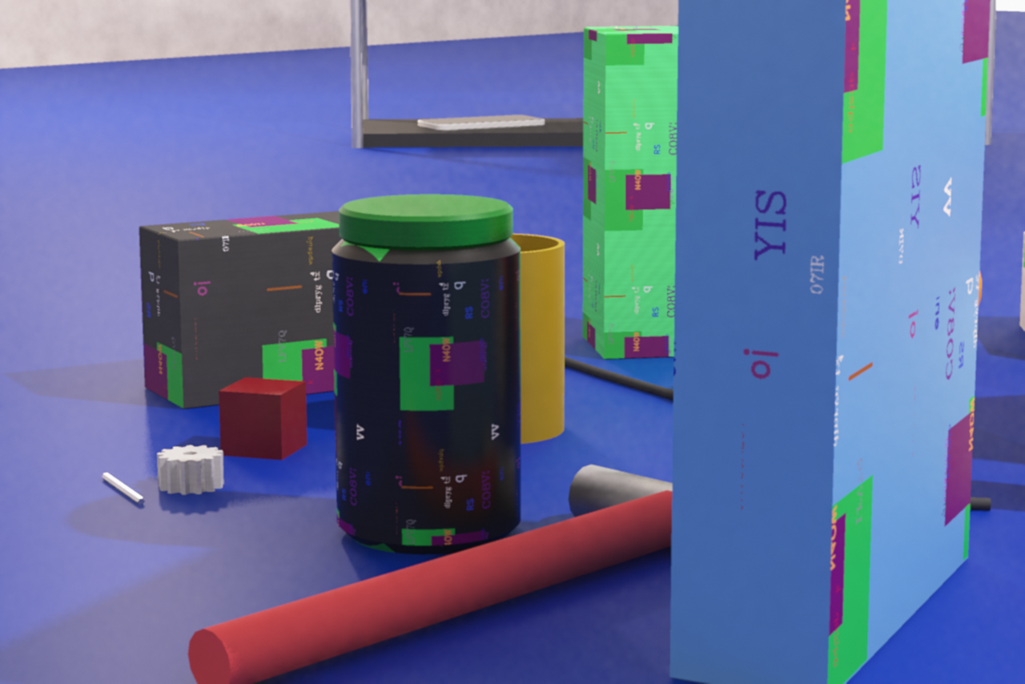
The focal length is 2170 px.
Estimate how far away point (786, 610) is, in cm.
78.3
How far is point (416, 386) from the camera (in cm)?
94.5
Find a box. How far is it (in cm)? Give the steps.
Location: (629, 191)
Edge pixels: (628, 358), (631, 26)
Size in the image = √((631 − 628)² + (358 − 26)²) = 332 px
Physical size ≈ 21.0 cm
Depth = focal length × physical size ÷ size in the image = 2170 × 21.0 ÷ 332 = 137.3 cm
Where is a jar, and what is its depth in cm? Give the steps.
Location: (427, 372)
Edge pixels: (333, 374), (519, 374)
Size in the image = 519 − 333 = 186 px
Physical size ≈ 8.3 cm
Depth = focal length × physical size ÷ size in the image = 2170 × 8.3 ÷ 186 = 96.8 cm
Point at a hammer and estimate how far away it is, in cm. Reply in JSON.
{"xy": [443, 583], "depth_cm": 85.9}
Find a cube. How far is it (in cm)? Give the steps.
Location: (263, 418)
Edge pixels: (220, 419), (306, 417)
Size in the image = √((306 − 220)² + (419 − 417)²) = 86 px
Physical size ≈ 4.7 cm
Depth = focal length × physical size ÷ size in the image = 2170 × 4.7 ÷ 86 = 118.6 cm
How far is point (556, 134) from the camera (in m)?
2.626
